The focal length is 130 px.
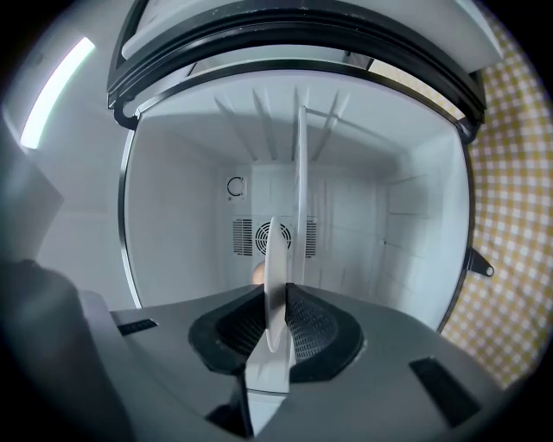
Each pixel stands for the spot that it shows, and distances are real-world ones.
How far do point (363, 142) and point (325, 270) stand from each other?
272 mm

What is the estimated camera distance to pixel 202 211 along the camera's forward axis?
24.5 cm

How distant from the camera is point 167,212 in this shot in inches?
6.36

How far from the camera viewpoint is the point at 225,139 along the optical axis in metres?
0.178

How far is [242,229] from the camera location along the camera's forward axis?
0.991ft

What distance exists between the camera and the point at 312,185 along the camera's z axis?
28.3cm

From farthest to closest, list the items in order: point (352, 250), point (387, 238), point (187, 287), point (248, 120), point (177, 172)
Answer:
point (352, 250), point (387, 238), point (187, 287), point (177, 172), point (248, 120)

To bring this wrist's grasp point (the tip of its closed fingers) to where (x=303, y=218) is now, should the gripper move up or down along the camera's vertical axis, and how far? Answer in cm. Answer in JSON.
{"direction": "up", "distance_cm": 5.6}

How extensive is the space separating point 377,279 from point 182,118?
0.461 m

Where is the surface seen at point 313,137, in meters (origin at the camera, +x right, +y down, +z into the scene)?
(0.054, -0.123, 0.170)

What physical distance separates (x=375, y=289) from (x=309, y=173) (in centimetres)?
31.8

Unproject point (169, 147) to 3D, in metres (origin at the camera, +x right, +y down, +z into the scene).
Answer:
(-0.155, -0.108, 0.143)

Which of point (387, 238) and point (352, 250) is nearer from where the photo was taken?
point (387, 238)

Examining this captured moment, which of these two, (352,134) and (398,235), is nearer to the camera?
(352,134)

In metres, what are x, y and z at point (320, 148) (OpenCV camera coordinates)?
(0.074, -0.125, 0.199)

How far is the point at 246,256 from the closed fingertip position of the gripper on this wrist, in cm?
21.2

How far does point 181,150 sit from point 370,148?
310mm

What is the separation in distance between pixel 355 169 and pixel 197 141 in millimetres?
322

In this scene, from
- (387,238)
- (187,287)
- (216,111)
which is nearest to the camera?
(216,111)

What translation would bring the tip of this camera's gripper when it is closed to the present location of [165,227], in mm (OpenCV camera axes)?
(-157, -44, 53)

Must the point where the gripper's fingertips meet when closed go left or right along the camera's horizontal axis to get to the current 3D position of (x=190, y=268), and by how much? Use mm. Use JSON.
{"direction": "left", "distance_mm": 150}

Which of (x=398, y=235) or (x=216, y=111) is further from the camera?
(x=398, y=235)

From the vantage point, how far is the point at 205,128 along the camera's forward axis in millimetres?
143

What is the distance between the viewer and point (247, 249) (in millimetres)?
304

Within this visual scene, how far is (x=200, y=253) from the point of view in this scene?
0.236 meters

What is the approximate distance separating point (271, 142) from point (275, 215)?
15.1 centimetres

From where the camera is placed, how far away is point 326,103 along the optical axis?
0.340 feet
